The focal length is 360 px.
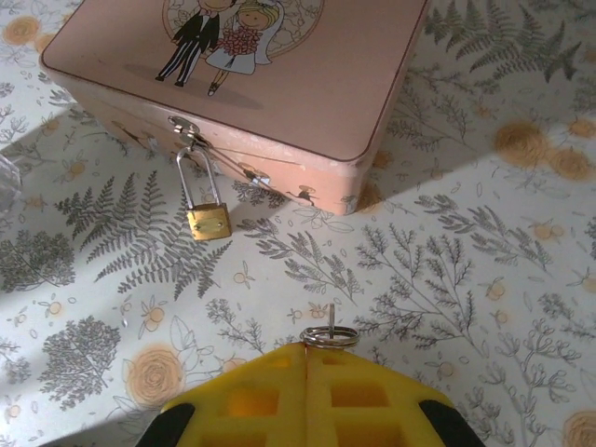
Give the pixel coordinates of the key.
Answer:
[331, 331]

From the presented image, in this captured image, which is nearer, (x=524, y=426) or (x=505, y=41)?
(x=524, y=426)

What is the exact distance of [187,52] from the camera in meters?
0.247

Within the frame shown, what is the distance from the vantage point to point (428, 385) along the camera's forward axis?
24.4 centimetres

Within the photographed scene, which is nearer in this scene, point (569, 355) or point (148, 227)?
point (569, 355)

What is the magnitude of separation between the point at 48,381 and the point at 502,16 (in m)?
0.503

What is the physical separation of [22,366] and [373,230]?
0.280m

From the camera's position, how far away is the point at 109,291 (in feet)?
0.915

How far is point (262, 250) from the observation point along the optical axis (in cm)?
28.4

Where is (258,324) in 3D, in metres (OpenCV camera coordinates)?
(-0.031, 0.074, 0.264)

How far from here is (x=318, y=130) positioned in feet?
0.714

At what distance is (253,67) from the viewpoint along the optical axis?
0.238 meters

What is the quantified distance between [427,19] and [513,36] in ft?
0.269

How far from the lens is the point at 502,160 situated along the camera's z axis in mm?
299

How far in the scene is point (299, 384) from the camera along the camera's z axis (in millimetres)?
69

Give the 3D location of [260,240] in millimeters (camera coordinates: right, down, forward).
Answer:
(-32, 14, 287)

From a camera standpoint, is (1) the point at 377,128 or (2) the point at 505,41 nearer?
(1) the point at 377,128

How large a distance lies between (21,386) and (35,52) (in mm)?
322
